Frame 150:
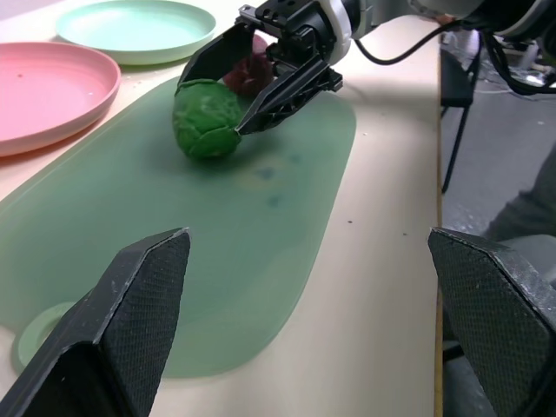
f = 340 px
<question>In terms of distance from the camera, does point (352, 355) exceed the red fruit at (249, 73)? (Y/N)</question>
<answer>N</answer>
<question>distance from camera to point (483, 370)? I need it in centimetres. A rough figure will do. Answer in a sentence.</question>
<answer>The distance from the camera to point (483, 370) is 8 cm.</answer>
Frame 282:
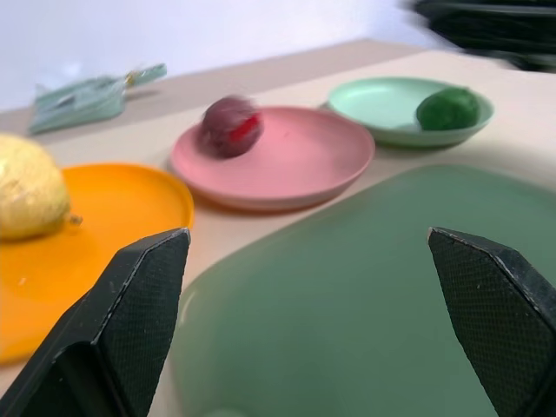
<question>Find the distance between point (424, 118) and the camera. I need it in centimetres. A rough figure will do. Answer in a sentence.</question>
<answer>In camera coordinates, point (424, 118) has a depth of 36 cm.</answer>
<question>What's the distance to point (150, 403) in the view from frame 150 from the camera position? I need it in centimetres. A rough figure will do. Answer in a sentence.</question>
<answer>The depth of point (150, 403) in the view from frame 150 is 7 cm.</answer>
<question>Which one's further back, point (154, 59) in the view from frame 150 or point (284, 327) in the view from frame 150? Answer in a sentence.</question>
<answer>Of point (154, 59) in the view from frame 150 and point (284, 327) in the view from frame 150, the one sitting further away is point (154, 59) in the view from frame 150.</answer>
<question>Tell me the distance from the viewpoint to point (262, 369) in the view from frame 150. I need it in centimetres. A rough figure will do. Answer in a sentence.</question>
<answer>The distance from the camera to point (262, 369) in the view from frame 150 is 16 cm.</answer>
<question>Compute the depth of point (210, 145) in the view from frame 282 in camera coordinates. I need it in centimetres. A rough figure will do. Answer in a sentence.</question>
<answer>The scene depth at point (210, 145) in the view from frame 282 is 37 cm.</answer>
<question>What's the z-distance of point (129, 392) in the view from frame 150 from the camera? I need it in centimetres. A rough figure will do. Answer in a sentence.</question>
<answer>Point (129, 392) in the view from frame 150 sits 6 cm from the camera.</answer>
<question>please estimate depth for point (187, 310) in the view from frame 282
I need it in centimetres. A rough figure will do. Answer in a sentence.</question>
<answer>Seen from the camera, point (187, 310) in the view from frame 282 lies at a depth of 20 cm.</answer>
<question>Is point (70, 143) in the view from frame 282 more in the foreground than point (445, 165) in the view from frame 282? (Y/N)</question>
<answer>N</answer>
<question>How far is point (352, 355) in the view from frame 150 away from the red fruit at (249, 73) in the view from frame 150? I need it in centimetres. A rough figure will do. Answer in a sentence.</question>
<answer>The real-world distance between point (352, 355) in the view from frame 150 and the red fruit at (249, 73) in the view from frame 150 is approximately 25 cm.</answer>
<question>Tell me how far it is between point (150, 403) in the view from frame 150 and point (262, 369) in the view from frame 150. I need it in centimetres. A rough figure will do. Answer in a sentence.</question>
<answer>As the crow flies, point (150, 403) in the view from frame 150 to point (262, 369) in the view from frame 150 is 10 cm.</answer>
